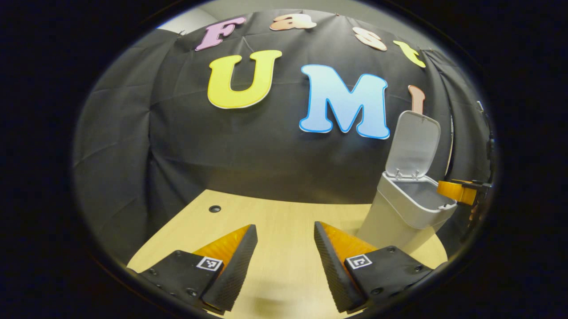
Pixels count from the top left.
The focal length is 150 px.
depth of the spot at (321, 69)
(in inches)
I'd say 18.1 in.
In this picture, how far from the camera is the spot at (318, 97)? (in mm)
The spot at (318, 97) sits about 498 mm away.
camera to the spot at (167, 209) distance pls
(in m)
Depth: 0.731 m.
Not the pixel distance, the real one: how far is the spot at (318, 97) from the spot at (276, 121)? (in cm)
I'd say 19.9 cm.
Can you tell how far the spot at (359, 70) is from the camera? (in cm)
44.8 cm, roughly.
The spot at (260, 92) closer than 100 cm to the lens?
Yes.
